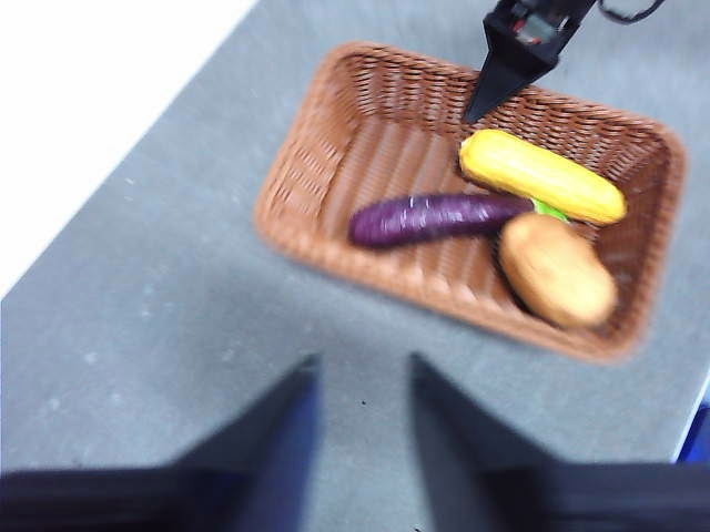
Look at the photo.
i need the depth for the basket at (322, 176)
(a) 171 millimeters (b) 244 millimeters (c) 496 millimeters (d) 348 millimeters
(c) 496 millimeters
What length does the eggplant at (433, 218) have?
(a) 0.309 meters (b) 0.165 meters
(b) 0.165 meters
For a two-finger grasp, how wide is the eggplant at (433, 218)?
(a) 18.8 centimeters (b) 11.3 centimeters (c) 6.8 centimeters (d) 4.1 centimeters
(d) 4.1 centimeters
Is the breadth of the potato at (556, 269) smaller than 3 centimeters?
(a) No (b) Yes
(a) No
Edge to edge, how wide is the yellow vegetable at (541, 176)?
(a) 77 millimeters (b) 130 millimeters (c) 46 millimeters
(c) 46 millimeters
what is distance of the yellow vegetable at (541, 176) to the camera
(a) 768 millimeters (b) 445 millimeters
(b) 445 millimeters
